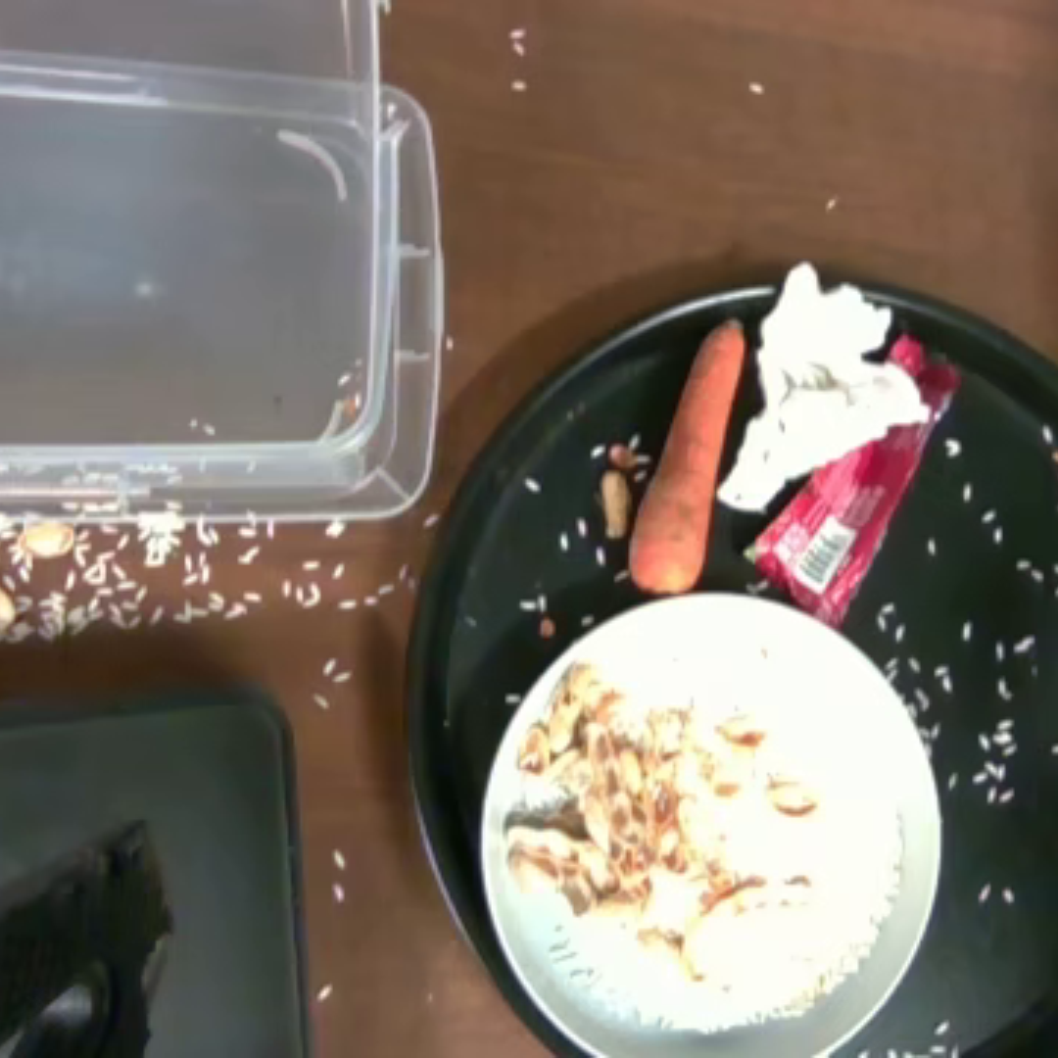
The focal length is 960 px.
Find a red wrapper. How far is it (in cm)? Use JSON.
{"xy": [818, 548], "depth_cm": 41.5}
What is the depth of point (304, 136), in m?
0.407
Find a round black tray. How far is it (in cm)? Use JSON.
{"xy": [1000, 994], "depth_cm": 40.7}
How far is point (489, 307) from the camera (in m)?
0.416
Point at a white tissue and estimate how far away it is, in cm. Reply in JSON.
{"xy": [836, 398], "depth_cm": 40.5}
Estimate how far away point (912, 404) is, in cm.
40.3
